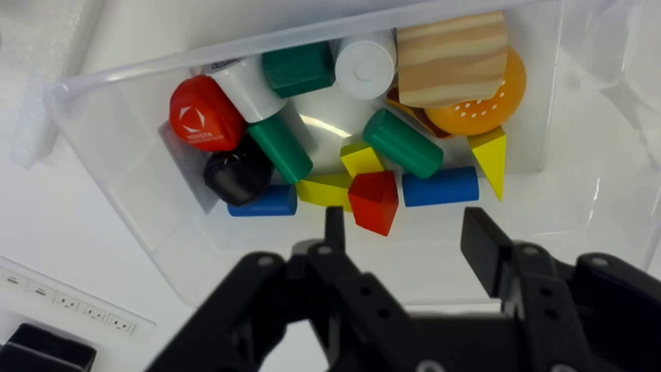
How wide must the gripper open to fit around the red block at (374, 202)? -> 4.0 centimetres
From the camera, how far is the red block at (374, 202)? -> 28.7 centimetres
